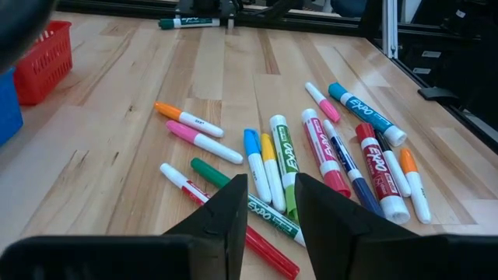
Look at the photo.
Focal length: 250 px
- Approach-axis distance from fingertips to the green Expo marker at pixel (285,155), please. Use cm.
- 11.2 cm along the approach axis.
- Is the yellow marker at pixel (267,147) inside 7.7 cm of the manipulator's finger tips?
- no
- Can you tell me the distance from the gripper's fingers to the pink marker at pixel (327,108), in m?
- About 0.225 m straight-line.
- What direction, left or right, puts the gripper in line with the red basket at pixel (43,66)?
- I'm going with left.
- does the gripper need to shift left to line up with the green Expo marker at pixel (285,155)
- no
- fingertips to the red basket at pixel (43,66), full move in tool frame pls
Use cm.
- In the end effector's own frame, reaching the red basket at pixel (43,66) takes a move of 23.2 cm left, 4.1 cm up and 18.2 cm forward.
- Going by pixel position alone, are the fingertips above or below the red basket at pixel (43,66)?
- In the image, the fingertips are below the red basket at pixel (43,66).
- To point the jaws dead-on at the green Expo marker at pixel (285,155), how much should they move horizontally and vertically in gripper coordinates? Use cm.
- Move the gripper 2.1 cm right and 3.3 cm down.
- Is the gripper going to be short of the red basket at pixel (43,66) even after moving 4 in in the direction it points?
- yes
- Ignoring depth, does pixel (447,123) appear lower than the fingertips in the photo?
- No.
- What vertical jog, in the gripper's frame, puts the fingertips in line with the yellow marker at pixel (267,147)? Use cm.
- The up/down move of the end effector in its own frame that lines it up with the yellow marker at pixel (267,147) is 3.1 cm down.
